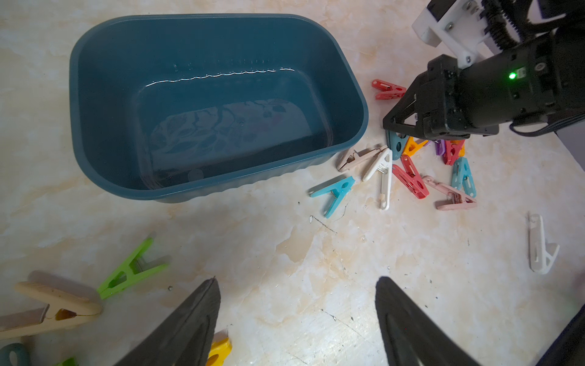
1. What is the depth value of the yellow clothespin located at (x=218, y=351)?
Around 162 mm.
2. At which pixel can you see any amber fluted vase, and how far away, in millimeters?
Not in frame.
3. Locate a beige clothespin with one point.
(x=54, y=307)
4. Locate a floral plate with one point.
No floral plate in view.
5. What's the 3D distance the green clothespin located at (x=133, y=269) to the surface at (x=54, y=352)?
Around 67 mm.
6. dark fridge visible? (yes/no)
No.
